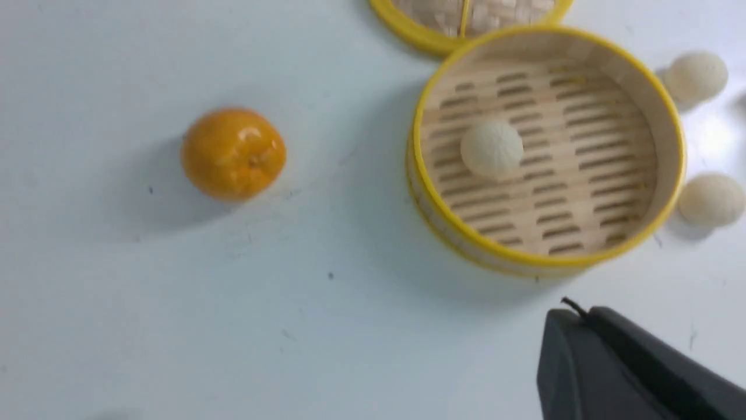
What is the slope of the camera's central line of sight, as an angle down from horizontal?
about 72 deg
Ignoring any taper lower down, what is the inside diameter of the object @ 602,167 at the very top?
about 20 cm
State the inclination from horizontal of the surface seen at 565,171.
about 6 deg
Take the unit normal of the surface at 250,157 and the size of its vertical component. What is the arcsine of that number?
about 44 deg
